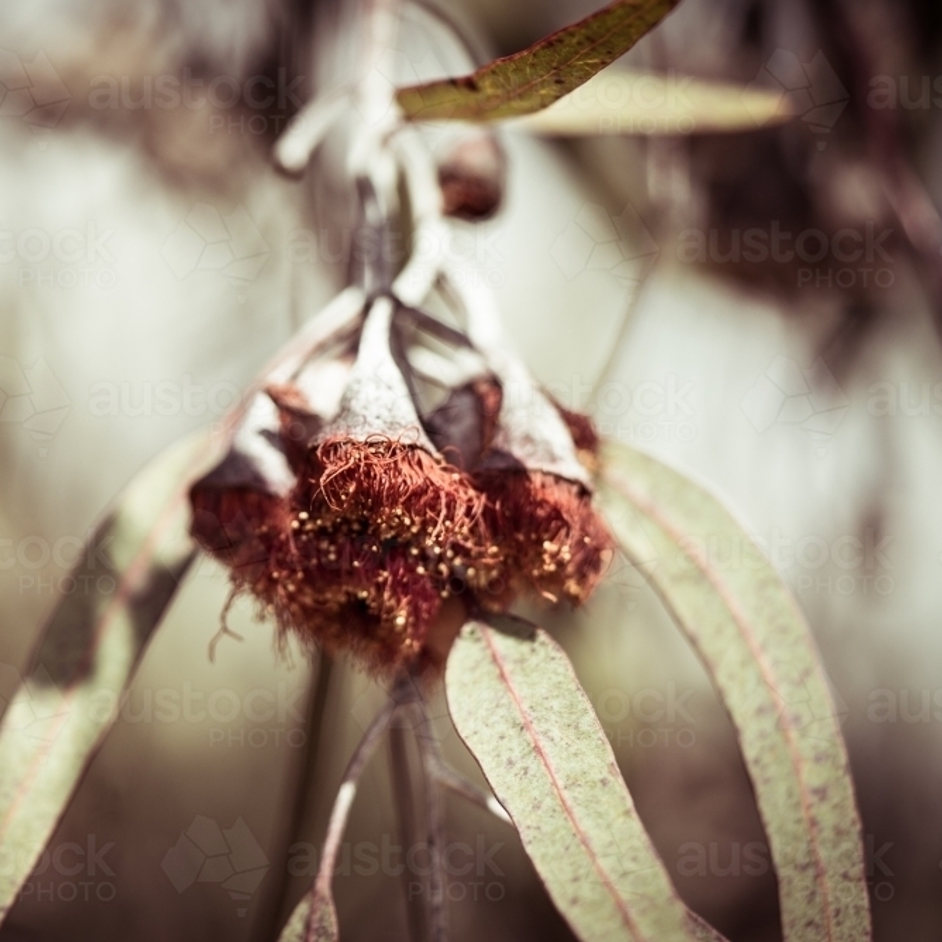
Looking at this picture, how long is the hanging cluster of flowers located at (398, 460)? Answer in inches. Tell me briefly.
The longest measurement of the hanging cluster of flowers located at (398, 460) is around 2.2 inches.
